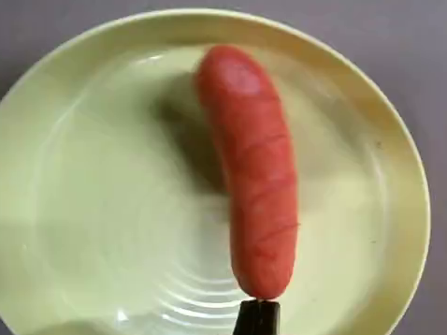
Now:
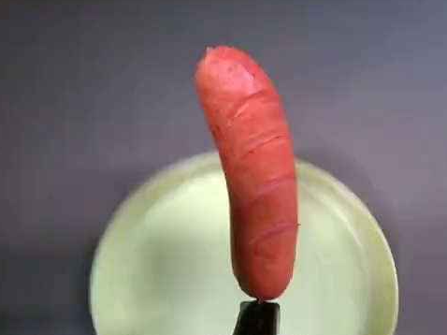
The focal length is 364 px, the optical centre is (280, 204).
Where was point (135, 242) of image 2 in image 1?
[36, 152]
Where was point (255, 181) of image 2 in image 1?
moved
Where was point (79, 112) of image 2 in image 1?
out of view
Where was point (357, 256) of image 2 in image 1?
[373, 185]
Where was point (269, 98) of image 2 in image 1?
moved
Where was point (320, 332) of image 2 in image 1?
[313, 285]
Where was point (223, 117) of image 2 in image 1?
moved
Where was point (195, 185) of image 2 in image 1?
[133, 61]
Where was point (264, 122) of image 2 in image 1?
moved
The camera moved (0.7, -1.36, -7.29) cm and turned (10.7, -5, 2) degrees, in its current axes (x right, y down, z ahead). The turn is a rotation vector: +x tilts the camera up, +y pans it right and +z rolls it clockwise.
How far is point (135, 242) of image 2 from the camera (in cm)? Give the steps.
Match in image 1: (36, 152)
Lens distortion: small
Corrected for the turn = (36, 152) rotated by (-10.7, 5, -2) degrees = (81, 229)
Shift in x = 81 - 135 = -54 px
Pixels from centre = 81 - 280 = -199 px
Depth = (focal length * move right - pixels from centre * move ahead) / shift = (364 * 0.7 - (-199) * (-7.29)) / (-54) = (254.8 - 1450.71) / (-54) = -1195.91 / (-54) = 22.1 cm
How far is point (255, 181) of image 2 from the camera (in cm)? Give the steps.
Match in image 1: it moved, so can't triangulate
Estimated depth ~ 12.2 cm
